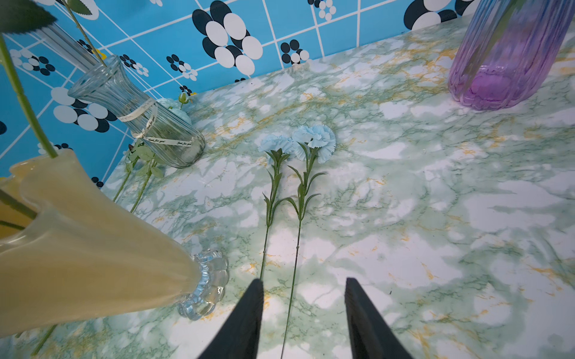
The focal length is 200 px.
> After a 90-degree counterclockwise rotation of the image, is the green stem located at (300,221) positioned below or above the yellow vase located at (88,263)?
above
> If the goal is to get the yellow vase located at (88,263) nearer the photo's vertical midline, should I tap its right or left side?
left
